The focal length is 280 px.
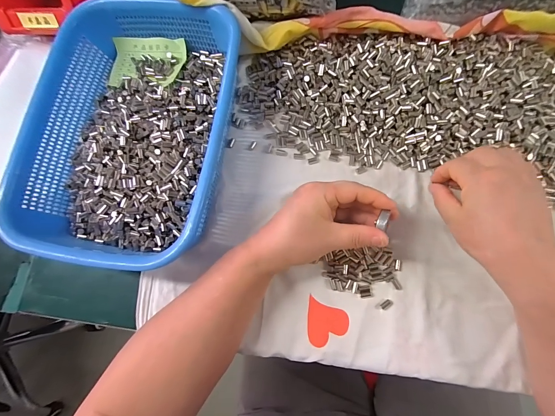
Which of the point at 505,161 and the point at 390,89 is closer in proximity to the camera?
the point at 505,161

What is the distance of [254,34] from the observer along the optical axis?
0.315 m

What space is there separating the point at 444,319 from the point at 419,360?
0.153 feet

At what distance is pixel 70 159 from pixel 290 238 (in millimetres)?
281

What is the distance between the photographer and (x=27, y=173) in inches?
11.91

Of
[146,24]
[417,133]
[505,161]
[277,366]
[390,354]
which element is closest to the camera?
[505,161]

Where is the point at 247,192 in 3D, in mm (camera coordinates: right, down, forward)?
(-33, -18, 322)

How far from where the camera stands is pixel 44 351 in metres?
1.108

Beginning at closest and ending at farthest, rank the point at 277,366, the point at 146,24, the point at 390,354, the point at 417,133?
the point at 390,354, the point at 417,133, the point at 146,24, the point at 277,366

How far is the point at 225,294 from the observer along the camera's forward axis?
9.52 inches

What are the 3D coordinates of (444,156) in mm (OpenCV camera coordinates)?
(182, -56, 299)

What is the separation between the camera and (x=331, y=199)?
244 mm

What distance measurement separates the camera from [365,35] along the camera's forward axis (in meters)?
0.333

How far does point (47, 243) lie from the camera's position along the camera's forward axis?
0.947 feet

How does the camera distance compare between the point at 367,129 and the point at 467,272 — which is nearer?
the point at 467,272

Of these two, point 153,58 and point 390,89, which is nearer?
point 390,89

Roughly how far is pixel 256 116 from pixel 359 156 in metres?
0.133

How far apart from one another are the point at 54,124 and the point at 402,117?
38.1cm

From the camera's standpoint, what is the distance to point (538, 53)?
29.8 cm

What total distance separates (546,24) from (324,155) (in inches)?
10.29

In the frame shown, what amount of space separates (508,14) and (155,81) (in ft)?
1.303

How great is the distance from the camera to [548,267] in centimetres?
20.6

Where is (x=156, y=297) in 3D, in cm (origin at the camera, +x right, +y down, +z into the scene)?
(-12.8, 9.6, 30.6)
